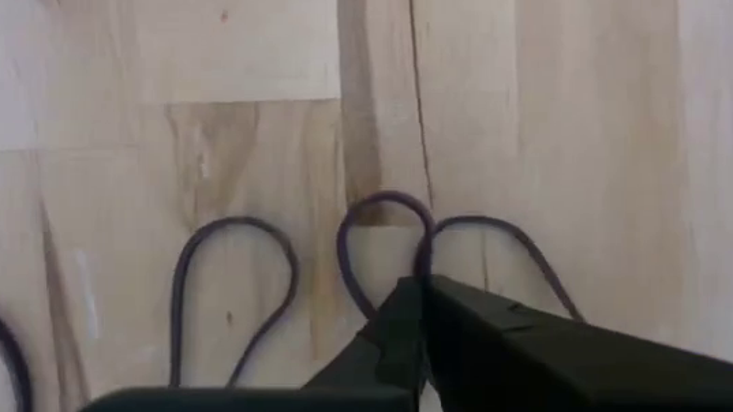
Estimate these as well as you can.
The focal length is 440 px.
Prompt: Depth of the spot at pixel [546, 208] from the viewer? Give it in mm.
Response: 103

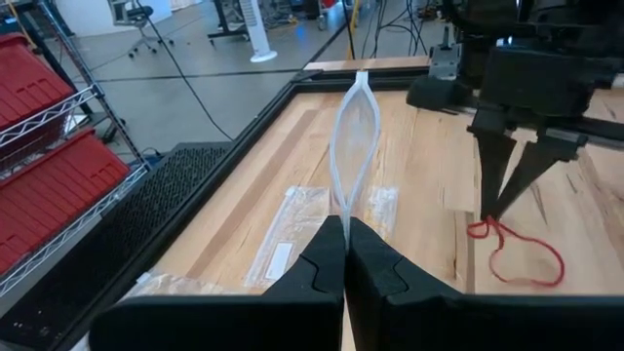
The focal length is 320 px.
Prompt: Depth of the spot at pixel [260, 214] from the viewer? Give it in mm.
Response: 429

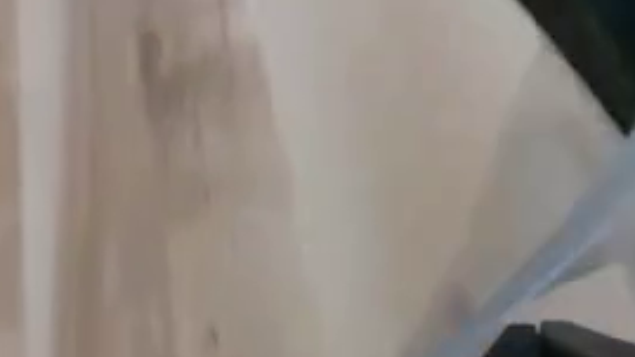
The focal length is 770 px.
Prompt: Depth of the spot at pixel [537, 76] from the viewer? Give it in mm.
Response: 260

